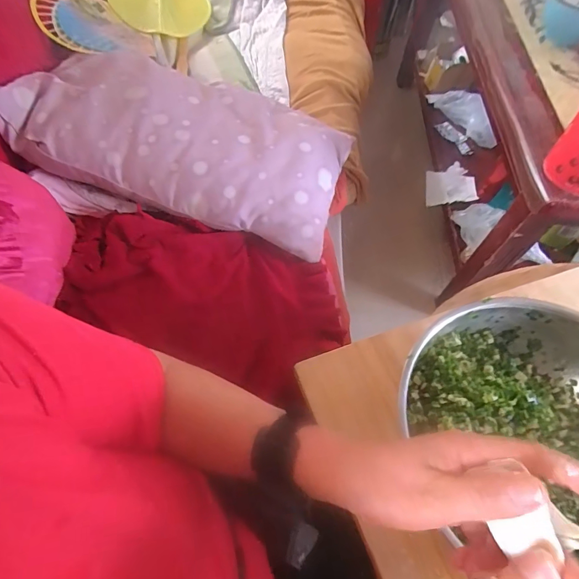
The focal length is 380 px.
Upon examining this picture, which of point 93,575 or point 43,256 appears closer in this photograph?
point 93,575

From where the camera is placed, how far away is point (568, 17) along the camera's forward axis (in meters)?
0.900

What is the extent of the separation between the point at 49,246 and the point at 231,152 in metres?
0.329

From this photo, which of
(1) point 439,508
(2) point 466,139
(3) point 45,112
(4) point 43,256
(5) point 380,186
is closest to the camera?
(1) point 439,508

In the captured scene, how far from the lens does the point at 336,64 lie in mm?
951

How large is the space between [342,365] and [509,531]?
10.70 inches

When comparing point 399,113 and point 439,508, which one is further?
point 399,113

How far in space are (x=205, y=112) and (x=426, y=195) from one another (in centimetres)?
69.0

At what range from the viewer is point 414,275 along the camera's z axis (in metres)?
1.183

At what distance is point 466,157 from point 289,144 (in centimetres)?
79.2

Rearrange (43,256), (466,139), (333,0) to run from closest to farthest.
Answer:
1. (43,256)
2. (333,0)
3. (466,139)

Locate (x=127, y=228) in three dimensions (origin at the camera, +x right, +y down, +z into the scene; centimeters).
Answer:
(-27.5, -10.2, 63.5)

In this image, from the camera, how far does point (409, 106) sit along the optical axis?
5.184ft

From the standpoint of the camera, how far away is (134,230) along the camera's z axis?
0.635 metres

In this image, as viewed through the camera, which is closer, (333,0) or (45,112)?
(45,112)

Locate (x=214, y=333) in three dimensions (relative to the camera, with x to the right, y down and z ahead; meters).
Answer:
(-0.119, 0.070, 0.596)

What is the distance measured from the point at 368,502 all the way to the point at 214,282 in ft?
1.455

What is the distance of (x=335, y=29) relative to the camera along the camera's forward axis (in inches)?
40.74

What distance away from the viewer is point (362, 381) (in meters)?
0.457

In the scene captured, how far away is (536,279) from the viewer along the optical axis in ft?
1.884

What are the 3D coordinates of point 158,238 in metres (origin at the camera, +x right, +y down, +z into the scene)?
(-0.220, -0.085, 0.634)

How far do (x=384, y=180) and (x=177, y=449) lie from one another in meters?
1.389

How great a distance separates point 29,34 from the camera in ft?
2.463
